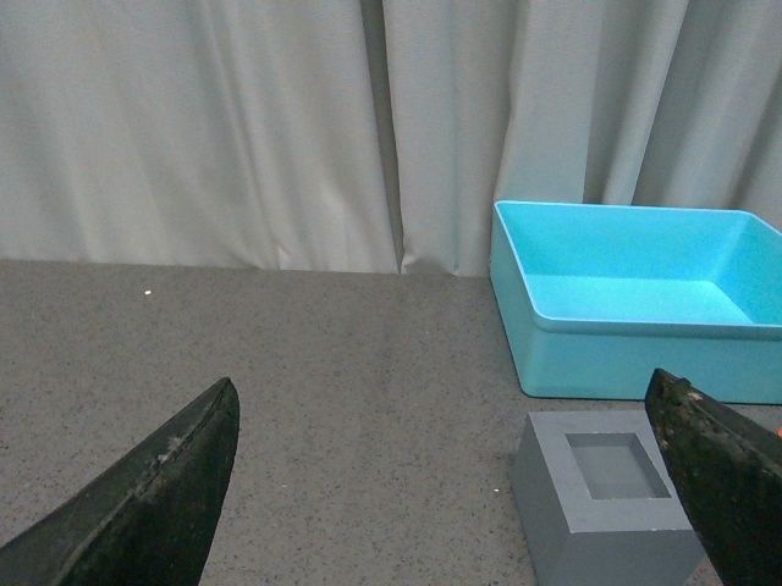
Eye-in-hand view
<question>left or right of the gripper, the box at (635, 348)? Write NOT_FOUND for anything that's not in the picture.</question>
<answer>right</answer>
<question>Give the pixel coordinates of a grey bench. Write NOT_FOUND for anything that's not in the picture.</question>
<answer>NOT_FOUND</answer>
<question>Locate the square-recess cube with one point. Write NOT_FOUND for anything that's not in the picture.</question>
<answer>(607, 506)</answer>
